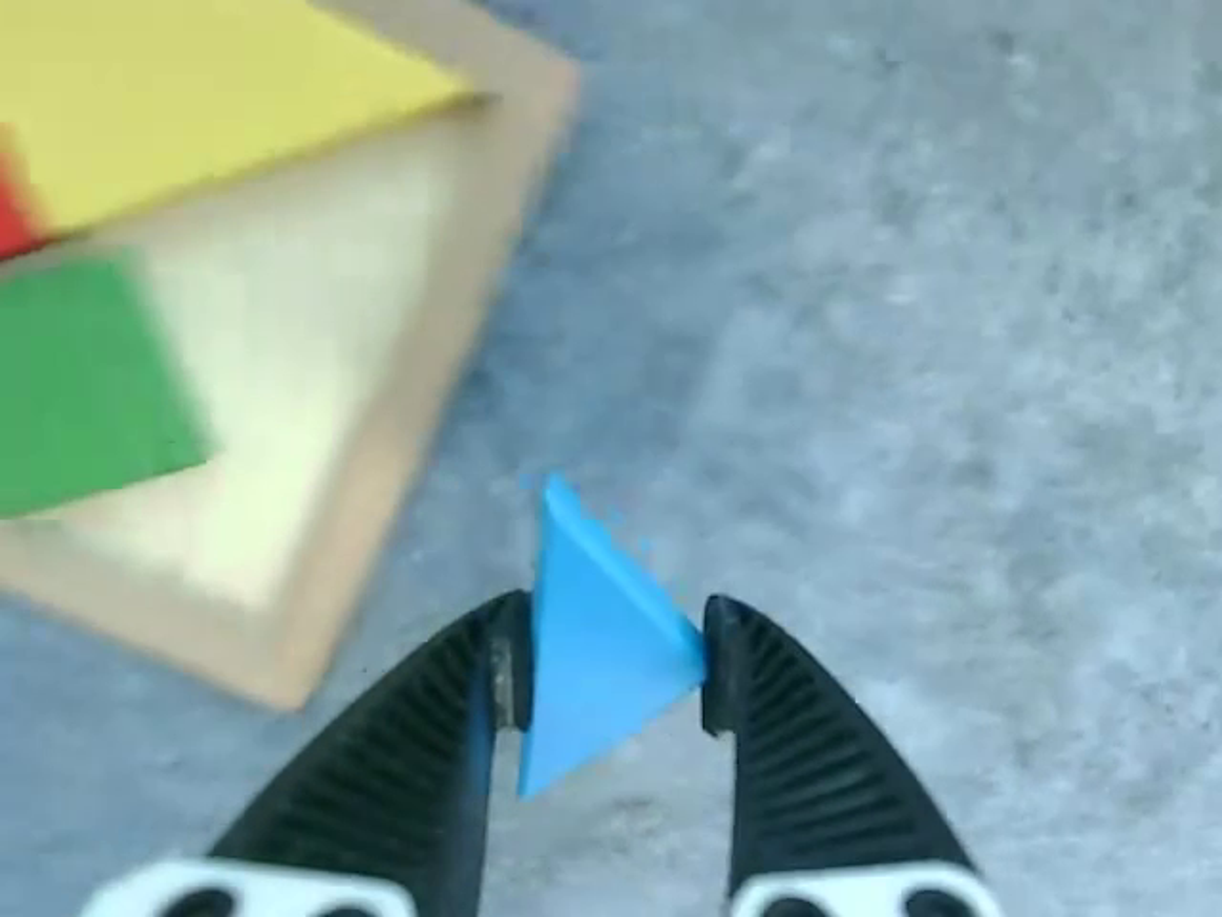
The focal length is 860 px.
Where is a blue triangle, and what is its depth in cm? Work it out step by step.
Pixel: (617, 650)
Edge pixels: (534, 636), (701, 649)
Apparent span = √((701 − 534)² + (649 − 636)²) = 168 px
Physical span ≈ 2.4 cm
Depth = focal length × physical span ÷ apparent span = 860 × 2.4 ÷ 168 = 12.3 cm
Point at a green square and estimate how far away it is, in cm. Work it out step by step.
Pixel: (96, 405)
Edge pixels: (43, 268), (106, 488)
Apparent span = √((106 − 43)² + (488 − 268)²) = 229 px
Physical span ≈ 3.6 cm
Depth = focal length × physical span ÷ apparent span = 860 × 3.6 ÷ 229 = 13.5 cm
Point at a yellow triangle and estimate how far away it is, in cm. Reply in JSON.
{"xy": [134, 100], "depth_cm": 12.9}
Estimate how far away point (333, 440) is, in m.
0.150
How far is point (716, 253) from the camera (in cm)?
14.4
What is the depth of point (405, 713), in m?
0.098
